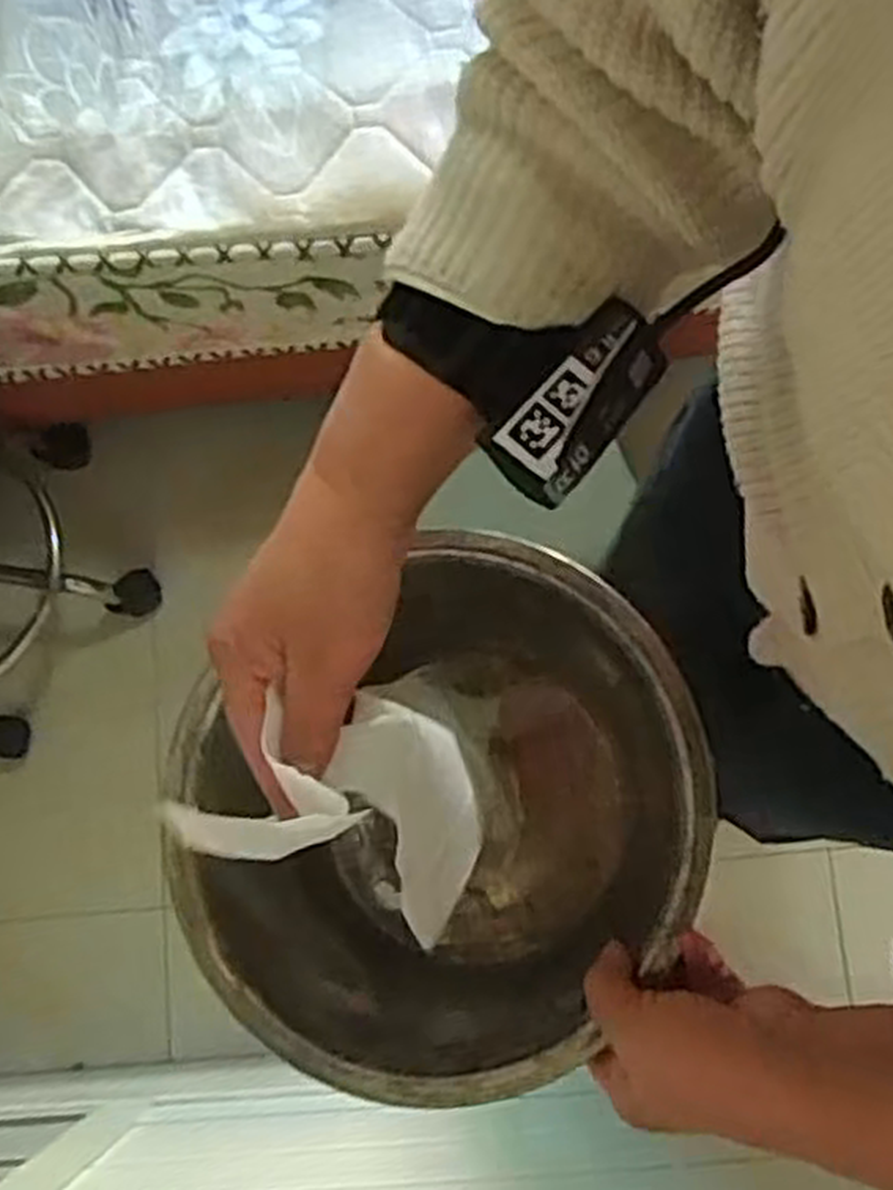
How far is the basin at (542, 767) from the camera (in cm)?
52.7
